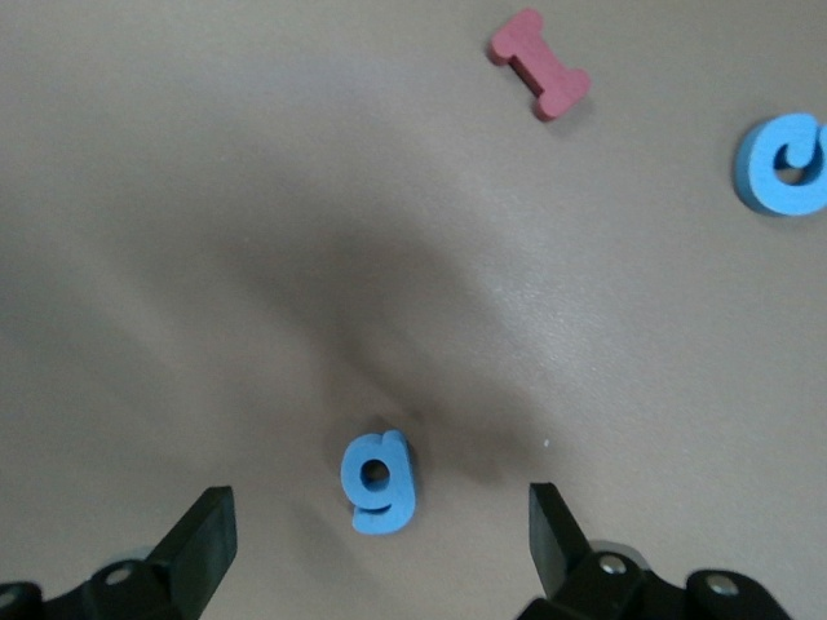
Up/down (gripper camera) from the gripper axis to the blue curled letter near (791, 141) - up
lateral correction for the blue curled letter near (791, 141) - right
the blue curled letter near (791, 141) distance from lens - 6.1in
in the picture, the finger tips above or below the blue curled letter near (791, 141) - below
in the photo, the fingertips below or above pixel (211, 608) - above
